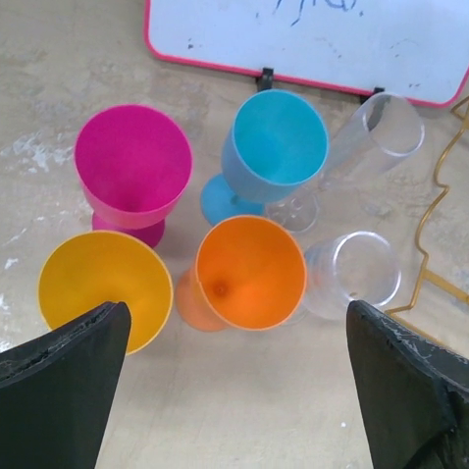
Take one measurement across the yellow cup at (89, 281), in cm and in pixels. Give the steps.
True size ≈ 8.5 cm
Edges: (44, 266), (170, 308)
Size in the image = √((170 − 44)² + (308 − 266)²) = 133 px
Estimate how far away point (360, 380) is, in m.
0.13
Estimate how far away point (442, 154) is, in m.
0.60
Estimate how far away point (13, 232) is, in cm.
41.2
